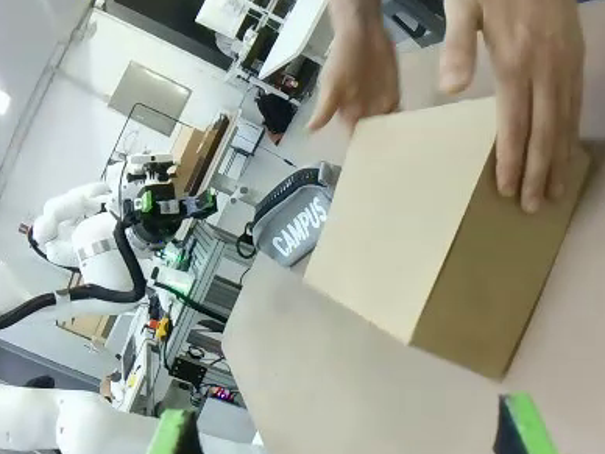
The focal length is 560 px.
Q1. I want to know how far the spot at (239, 166) is from the camera. Use a full sentence.
A1. The distance between the lens and the spot at (239, 166) is 17.6 ft.

Q2. Of the spot at (267, 122) and the spot at (493, 241), which one is farther from the camera? Use a full sentence.
A2. Out of the spot at (493, 241) and the spot at (267, 122), the one further from the camera is the spot at (267, 122).

Q3. Now determine: the spot at (445, 113) or the spot at (159, 50), which is farther from the camera? Use a full sentence.
A3. Measured from the camera, the farther of the spot at (445, 113) and the spot at (159, 50) is the spot at (159, 50).

Q4. How far away from the viewer does the spot at (84, 64) sit? Use a full sentence.
A4. Measured from the camera, the spot at (84, 64) is 18.2 ft away.

Q5. distance camera the spot at (139, 95)
Use a full sentence.
A5. Seen from the camera, the spot at (139, 95) lies at a depth of 18.8 ft.

Q6. I'm wondering how far the spot at (239, 166) is from the spot at (445, 113). Use a full sentence.
A6. The segment joining the spot at (445, 113) and the spot at (239, 166) has a length of 16.4 ft.

